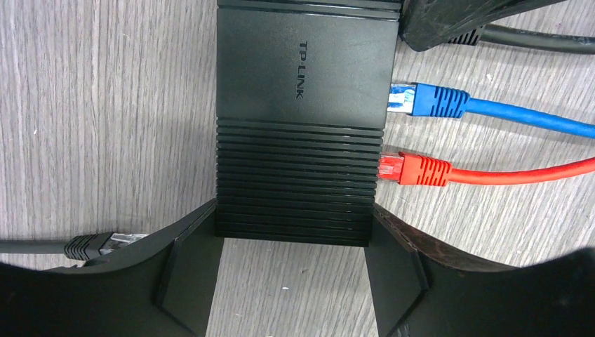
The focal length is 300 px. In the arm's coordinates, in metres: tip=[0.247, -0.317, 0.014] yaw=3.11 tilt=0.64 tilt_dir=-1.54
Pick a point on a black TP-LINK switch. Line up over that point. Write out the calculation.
Black TP-LINK switch: at (302, 126)
Going straight down, the gripper lands at: (290, 206)
Error right in the image ≈ 0.006 m
Error up in the image ≈ 0.041 m
Image right, in the arm's axes = (cos(yaw), sin(yaw)) = (cos(3.11), sin(3.11)) = (-1.000, 0.032)
Image up, in the arm's axes = (-sin(yaw), cos(yaw)) = (-0.032, -1.000)
Move = error right * image right + error up * image up = 0.006 * (-1.000, 0.032) + 0.041 * (-0.032, -1.000) = (-0.007, -0.041) m
Target = tip + move = (0.247, -0.317) + (-0.007, -0.041) = (0.240, -0.358) m
Length of the move = sqrt((-0.007)^2 + (-0.041)^2) = 0.042 m
Lined up before the move (within 0.02 m)? 0.042 >= 0.02, so no
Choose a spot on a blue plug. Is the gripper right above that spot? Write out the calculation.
Blue plug: at (428, 100)
Going straight down, the gripper lands at: (290, 206)
Error right in the image ≈ 0.055 m
Error up in the image ≈ 0.052 m
Image right, in the arm's axes = (cos(yaw), sin(yaw)) = (cos(3.11), sin(3.11)) = (-1.000, 0.032)
Image up, in the arm's axes = (-sin(yaw), cos(yaw)) = (-0.032, -1.000)
Move = error right * image right + error up * image up = 0.055 * (-1.000, 0.032) + 0.052 * (-0.032, -1.000) = (-0.057, -0.050) m
Target = tip + move = (0.247, -0.317) + (-0.057, -0.050) = (0.190, -0.367) m
Length of the move = sqrt((-0.057)^2 + (-0.050)^2) = 0.076 m
Lined up (within 0.02 m)? 0.076 >= 0.02, so no
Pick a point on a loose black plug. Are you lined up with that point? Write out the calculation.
Loose black plug: at (91, 246)
Going straight down, the gripper lands at: (290, 206)
Error right in the image ≈ -0.095 m
Error up in the image ≈ -0.018 m
Image right, in the arm's axes = (cos(yaw), sin(yaw)) = (cos(3.11), sin(3.11)) = (-1.000, 0.032)
Image up, in the arm's axes = (-sin(yaw), cos(yaw)) = (-0.032, -1.000)
Move = error right * image right + error up * image up = -0.095 * (-1.000, 0.032) + (-0.018) * (-0.032, -1.000) = (0.096, 0.015) m
Target = tip + move = (0.247, -0.317) + (0.096, 0.015) = (0.343, -0.302) m
Length of the move = sqrt(0.096^2 + 0.015^2) = 0.097 m
Lined up (within 0.02 m)? 0.097 >= 0.02, so no
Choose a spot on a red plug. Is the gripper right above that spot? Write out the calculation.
Red plug: at (414, 170)
Going straight down, the gripper lands at: (290, 206)
Error right in the image ≈ 0.053 m
Error up in the image ≈ 0.022 m
Image right, in the arm's axes = (cos(yaw), sin(yaw)) = (cos(3.11), sin(3.11)) = (-1.000, 0.032)
Image up, in the arm's axes = (-sin(yaw), cos(yaw)) = (-0.032, -1.000)
Move = error right * image right + error up * image up = 0.053 * (-1.000, 0.032) + 0.022 * (-0.032, -1.000) = (-0.054, -0.020) m
Target = tip + move = (0.247, -0.317) + (-0.054, -0.020) = (0.193, -0.337) m
Length of the move = sqrt((-0.054)^2 + (-0.020)^2) = 0.058 m
Lined up (within 0.02 m)? 0.058 >= 0.02, so no
